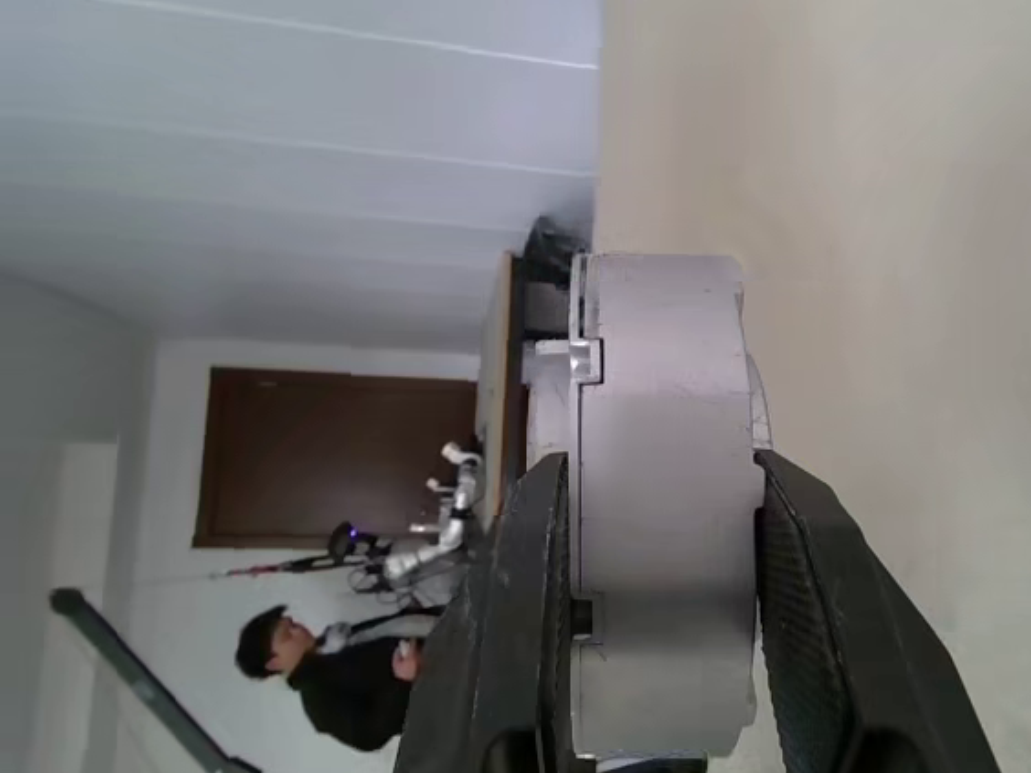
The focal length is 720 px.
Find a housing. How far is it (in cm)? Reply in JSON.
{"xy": [664, 481], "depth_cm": 9.0}
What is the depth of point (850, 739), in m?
0.06
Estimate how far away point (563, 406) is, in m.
0.10
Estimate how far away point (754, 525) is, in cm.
8.9
